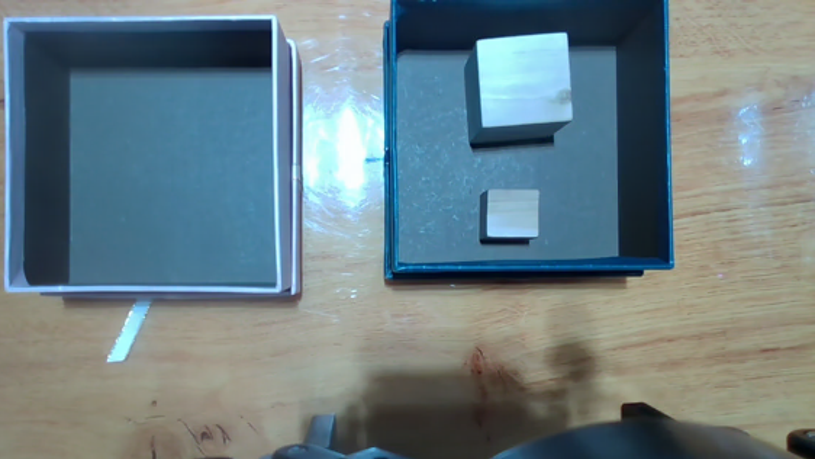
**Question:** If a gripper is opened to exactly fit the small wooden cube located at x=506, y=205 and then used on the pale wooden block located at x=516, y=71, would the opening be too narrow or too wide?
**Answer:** too narrow

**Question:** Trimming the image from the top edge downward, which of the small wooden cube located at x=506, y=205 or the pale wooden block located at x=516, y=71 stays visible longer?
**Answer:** the small wooden cube

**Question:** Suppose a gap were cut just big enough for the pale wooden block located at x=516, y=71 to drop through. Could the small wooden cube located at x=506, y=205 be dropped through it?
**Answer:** yes

